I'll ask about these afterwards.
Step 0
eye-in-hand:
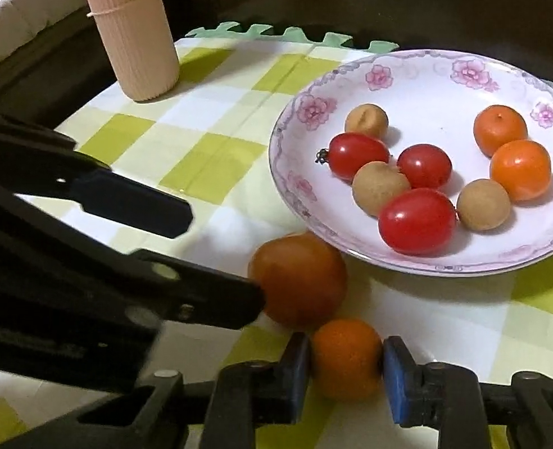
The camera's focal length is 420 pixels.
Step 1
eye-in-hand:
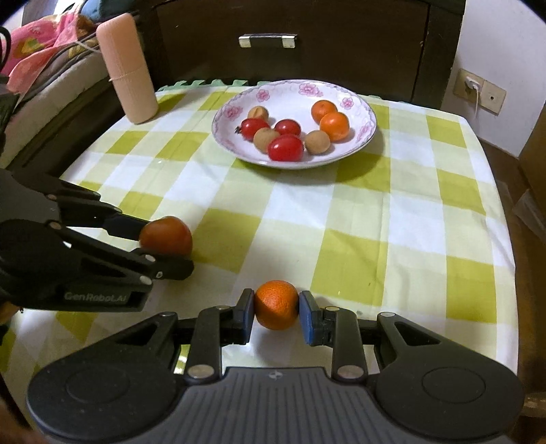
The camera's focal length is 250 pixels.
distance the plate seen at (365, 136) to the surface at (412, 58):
181 mm
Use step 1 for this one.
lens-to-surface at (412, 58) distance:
252 mm
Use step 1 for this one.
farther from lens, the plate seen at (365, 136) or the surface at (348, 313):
The plate seen at (365, 136)
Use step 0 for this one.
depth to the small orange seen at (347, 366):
129 mm
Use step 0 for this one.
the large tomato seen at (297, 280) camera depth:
166 mm
